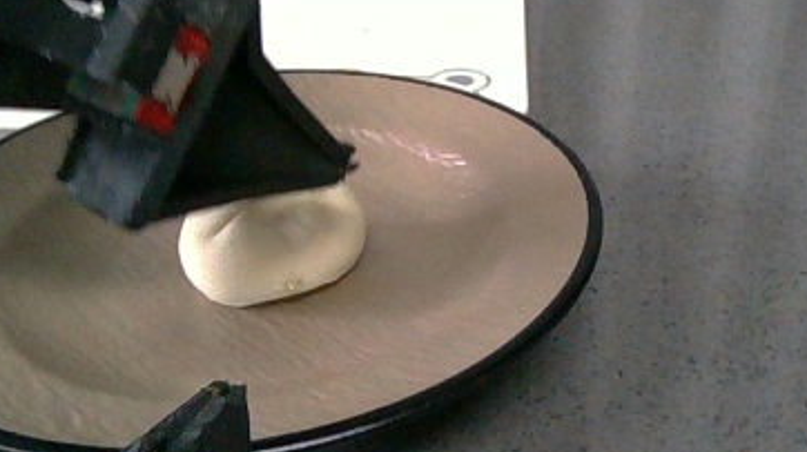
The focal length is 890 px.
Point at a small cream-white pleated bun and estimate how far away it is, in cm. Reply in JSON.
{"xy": [279, 246], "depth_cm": 27.5}
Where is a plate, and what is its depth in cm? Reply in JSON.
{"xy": [41, 332], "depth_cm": 26.3}
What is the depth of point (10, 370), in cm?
23.1
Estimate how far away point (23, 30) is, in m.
0.19
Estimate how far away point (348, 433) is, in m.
0.21
